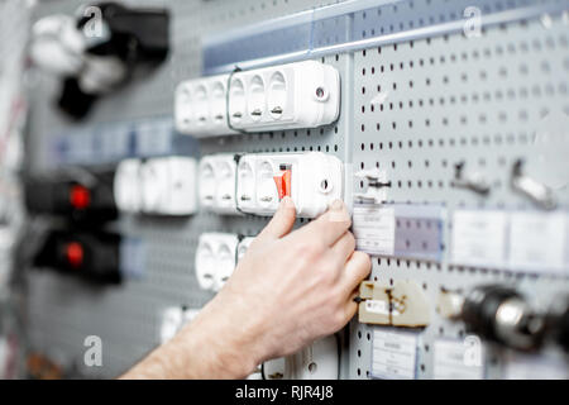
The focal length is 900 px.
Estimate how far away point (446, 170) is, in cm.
83.9
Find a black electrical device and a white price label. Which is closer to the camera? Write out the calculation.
Black electrical device: pixel (72, 196), depth: about 126.6 cm
White price label: pixel (479, 238), depth: about 81.2 cm
Comparison: 81.2 < 126.6
Answer: white price label
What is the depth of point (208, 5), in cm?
109.8
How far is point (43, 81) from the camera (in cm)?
149.7
